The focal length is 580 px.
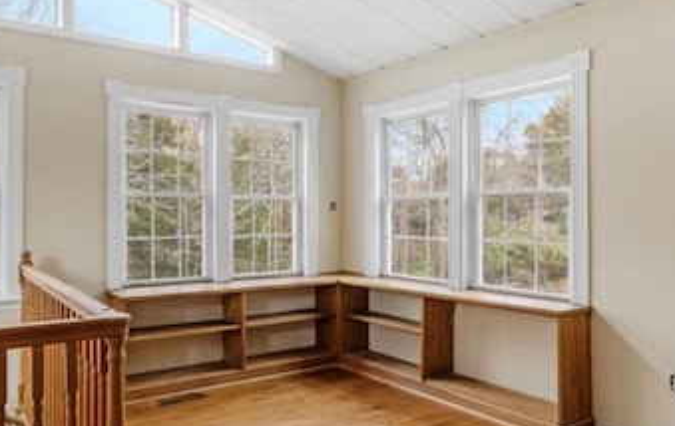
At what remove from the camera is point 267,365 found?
192 inches

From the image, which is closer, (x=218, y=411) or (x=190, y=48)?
(x=218, y=411)

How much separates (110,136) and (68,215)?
688 mm

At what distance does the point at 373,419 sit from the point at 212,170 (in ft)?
7.80

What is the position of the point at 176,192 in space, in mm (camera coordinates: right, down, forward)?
(-1368, -175, 4749)

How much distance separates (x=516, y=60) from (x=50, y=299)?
3460 mm

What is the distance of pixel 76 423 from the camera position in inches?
78.0

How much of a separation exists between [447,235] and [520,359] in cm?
110

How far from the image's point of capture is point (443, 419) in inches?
161

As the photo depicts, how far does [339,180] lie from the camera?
227 inches

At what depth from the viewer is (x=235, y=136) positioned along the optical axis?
16.7 ft

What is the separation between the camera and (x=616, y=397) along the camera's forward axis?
3857mm

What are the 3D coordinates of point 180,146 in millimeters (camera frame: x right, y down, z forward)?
(-1345, -563, 4791)

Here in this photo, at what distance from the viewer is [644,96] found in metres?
3.72

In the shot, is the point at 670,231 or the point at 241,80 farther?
the point at 241,80

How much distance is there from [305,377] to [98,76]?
296cm

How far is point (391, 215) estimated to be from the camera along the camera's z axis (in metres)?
5.48

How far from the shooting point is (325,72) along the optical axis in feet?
18.5

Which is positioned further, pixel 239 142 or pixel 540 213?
pixel 239 142

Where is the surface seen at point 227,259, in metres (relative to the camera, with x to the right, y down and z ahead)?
(-0.96, 0.40, 4.92)

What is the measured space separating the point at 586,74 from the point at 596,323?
158 cm

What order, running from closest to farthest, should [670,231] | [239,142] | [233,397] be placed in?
[670,231], [233,397], [239,142]

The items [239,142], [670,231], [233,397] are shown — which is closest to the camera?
[670,231]
